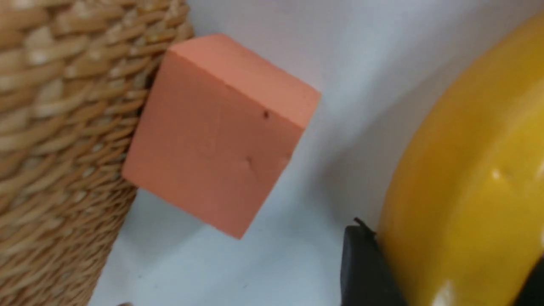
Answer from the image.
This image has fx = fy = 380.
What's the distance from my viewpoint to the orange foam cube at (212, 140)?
8.2 cm
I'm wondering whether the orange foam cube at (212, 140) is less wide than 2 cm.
no
